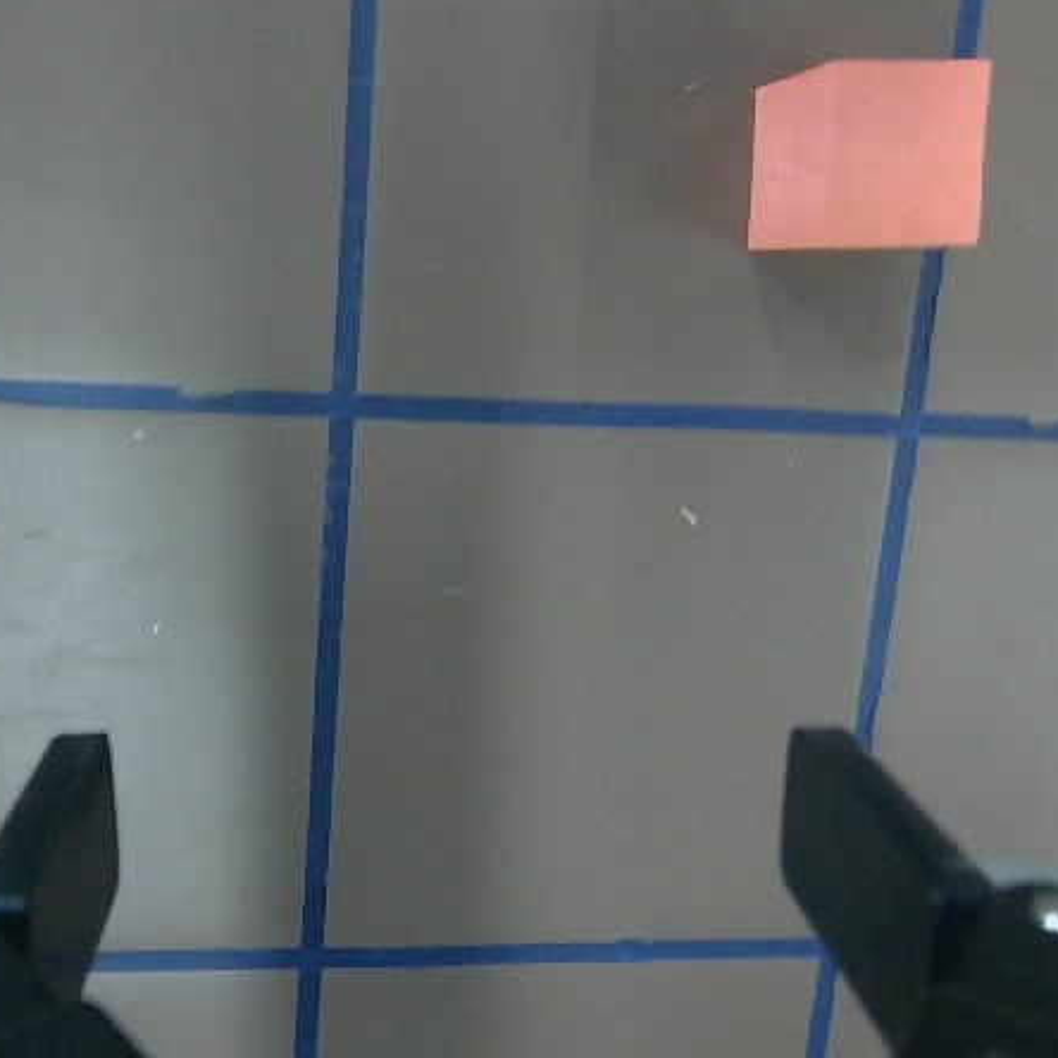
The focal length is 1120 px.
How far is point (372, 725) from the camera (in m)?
0.468
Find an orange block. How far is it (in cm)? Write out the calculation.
Pixel: (868, 146)
Edges: (754, 154), (982, 154)
Apparent size = 982 - 754 = 228 px
Actual size: about 8.0 cm
Distance = focal length * actual size / apparent size = 1120 * 8.0 / 228 = 39.3 cm
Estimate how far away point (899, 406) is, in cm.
46.7
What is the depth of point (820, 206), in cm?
39.4
